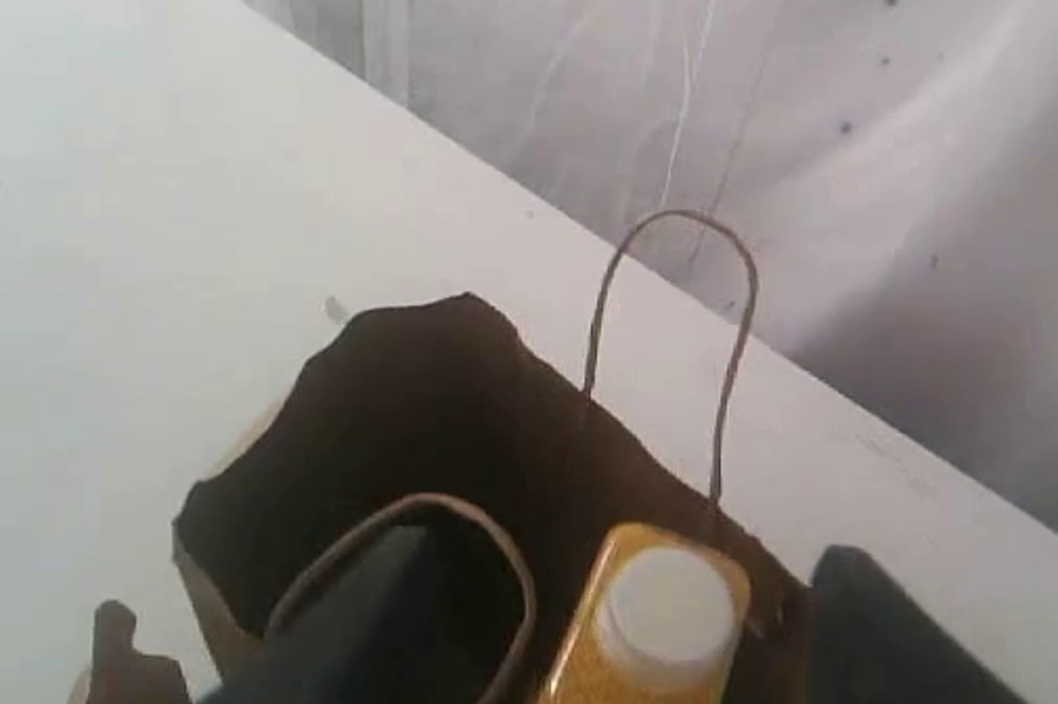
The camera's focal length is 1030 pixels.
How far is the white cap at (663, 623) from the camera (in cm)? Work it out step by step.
True span ≈ 4.3 cm
Edges: (618, 668), (716, 571)
Span in the image = √((716 − 618)² + (668 − 571)²) = 138 px
Depth = focal length × true span ÷ span in the image = 1030 × 4.3 ÷ 138 = 32.1 cm
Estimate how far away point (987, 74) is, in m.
0.687
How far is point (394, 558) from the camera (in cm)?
10.8
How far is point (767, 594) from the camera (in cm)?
39.4
